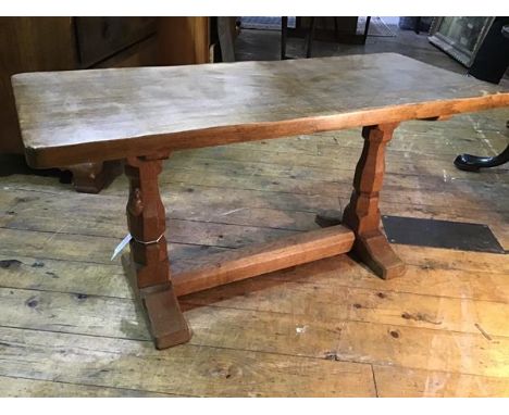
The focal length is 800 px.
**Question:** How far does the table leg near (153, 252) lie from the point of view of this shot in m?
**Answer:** Roughly 1.80 m.

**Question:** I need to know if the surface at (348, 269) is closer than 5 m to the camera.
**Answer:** Yep.

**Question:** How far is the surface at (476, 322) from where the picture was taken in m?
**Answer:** Roughly 1.87 m.

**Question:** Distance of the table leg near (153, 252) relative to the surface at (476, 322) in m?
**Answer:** Roughly 0.77 m.

